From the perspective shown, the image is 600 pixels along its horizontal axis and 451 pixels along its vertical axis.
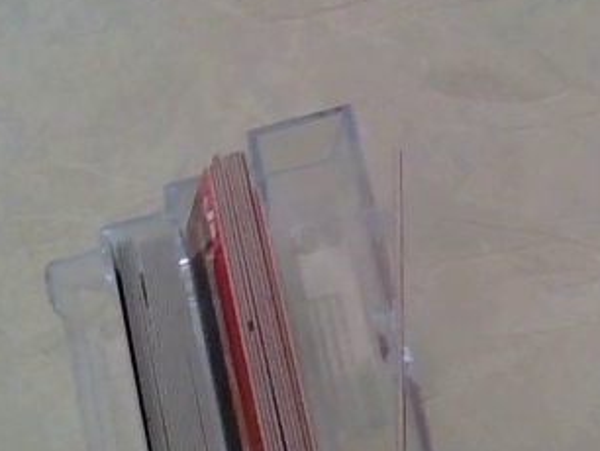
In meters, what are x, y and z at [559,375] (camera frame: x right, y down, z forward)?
(0.085, 0.049, 0.241)

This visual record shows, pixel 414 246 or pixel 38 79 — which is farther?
pixel 38 79

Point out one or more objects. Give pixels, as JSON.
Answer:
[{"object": "single held card", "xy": [400, 346]}, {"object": "clear tray", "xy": [330, 189]}]

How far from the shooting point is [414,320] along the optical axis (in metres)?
0.250

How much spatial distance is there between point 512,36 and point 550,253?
78 mm

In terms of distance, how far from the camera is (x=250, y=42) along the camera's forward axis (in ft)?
0.913

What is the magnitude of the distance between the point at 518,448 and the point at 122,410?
5.07 inches

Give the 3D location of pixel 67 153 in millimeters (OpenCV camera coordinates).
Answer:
(-79, -24, 277)

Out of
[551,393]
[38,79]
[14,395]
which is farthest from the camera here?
[38,79]

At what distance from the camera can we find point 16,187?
27.6cm

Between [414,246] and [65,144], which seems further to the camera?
[65,144]

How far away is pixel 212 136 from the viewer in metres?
0.272

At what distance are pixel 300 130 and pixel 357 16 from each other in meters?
0.046

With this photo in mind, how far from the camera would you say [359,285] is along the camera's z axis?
0.255 meters

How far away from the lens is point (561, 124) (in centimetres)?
25.9

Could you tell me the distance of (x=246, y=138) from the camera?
27.1cm

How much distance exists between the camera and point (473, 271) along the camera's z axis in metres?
0.251
